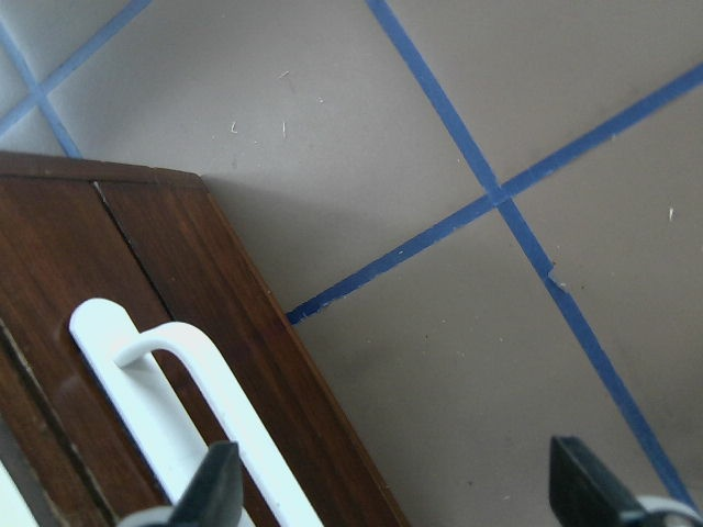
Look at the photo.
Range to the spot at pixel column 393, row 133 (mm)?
approximately 317 millimetres
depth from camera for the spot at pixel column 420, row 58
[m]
approximately 0.308 metres
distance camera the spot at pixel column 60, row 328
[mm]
approximately 177 millimetres
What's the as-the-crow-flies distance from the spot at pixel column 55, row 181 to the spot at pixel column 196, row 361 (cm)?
approximately 10.6 centimetres
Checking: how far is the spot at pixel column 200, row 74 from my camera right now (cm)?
approximately 34.3 centimetres
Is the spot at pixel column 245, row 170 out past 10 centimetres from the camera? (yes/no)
yes
